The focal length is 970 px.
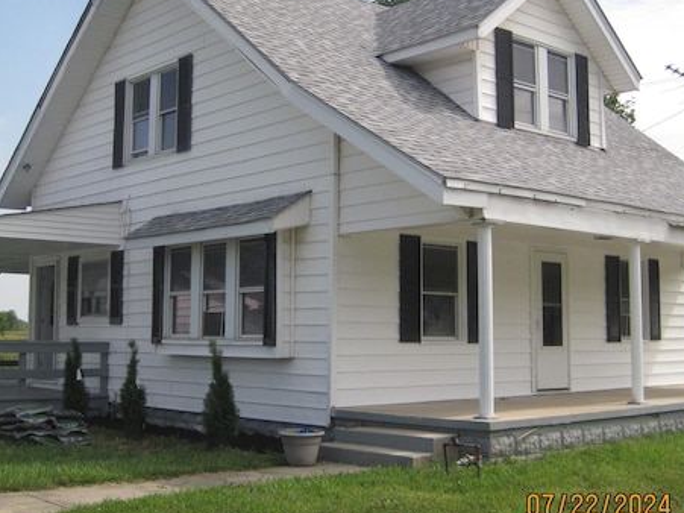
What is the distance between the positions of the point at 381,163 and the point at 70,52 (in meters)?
7.86

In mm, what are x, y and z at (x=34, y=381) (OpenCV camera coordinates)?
(-5557, 2257, 17581)

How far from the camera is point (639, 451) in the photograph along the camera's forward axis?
1063 centimetres

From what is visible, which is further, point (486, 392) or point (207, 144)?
point (207, 144)

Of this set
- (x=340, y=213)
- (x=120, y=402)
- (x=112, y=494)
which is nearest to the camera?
(x=112, y=494)

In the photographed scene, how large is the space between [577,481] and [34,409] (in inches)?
283

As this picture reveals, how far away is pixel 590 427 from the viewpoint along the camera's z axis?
11.1 meters

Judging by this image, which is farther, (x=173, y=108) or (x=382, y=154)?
(x=173, y=108)

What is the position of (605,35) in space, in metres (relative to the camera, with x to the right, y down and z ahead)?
(3.98, -3.33, 14.66)

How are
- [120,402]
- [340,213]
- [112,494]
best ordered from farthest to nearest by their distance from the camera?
[120,402], [340,213], [112,494]

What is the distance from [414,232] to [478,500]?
184 inches

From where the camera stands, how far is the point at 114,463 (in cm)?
1061

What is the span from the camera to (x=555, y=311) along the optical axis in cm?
1430

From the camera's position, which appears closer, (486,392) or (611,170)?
(486,392)

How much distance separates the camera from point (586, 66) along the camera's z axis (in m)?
14.9

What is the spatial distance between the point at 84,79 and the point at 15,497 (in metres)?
9.62

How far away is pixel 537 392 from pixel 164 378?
532 cm

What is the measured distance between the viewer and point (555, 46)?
568 inches

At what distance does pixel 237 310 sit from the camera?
41.2ft

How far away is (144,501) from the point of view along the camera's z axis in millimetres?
8083

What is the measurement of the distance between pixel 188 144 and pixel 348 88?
122 inches

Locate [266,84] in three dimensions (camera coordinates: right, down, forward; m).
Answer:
(-0.99, -2.26, 12.72)

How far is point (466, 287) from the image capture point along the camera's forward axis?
1273cm
